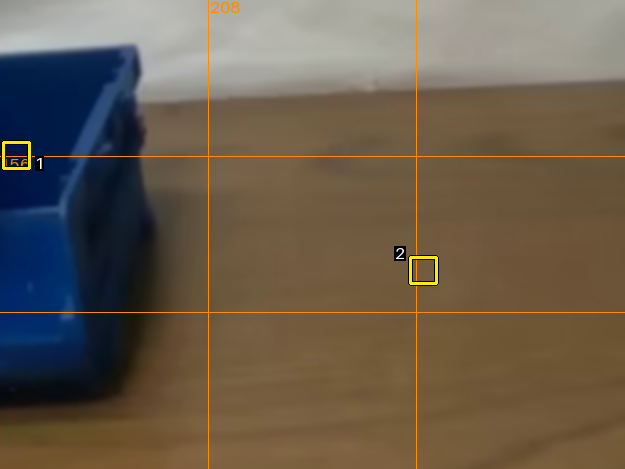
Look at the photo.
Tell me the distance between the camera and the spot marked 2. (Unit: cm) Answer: 45.3 cm.
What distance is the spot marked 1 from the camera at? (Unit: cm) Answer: 49.9 cm.
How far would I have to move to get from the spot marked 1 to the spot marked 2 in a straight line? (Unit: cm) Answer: 20.0 cm.
